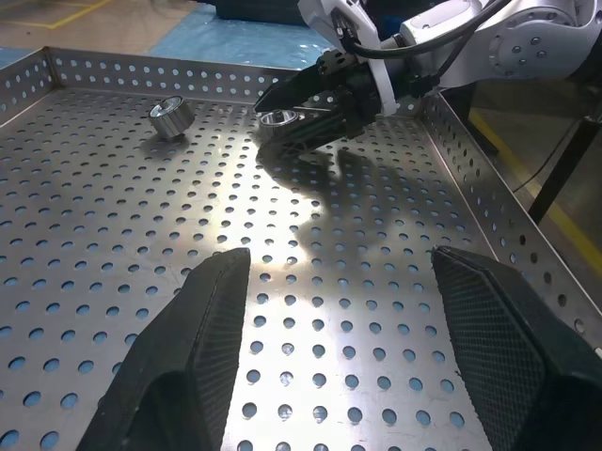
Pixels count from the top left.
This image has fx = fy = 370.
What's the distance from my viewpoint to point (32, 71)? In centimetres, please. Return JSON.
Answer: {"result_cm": 35.4}
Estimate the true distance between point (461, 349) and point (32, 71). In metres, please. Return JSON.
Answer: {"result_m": 0.442}
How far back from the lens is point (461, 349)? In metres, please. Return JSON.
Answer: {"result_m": 0.088}
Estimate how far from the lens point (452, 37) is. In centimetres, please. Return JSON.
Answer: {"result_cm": 23.5}
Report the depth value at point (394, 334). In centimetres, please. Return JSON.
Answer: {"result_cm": 19.1}
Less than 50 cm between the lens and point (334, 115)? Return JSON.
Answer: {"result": true}
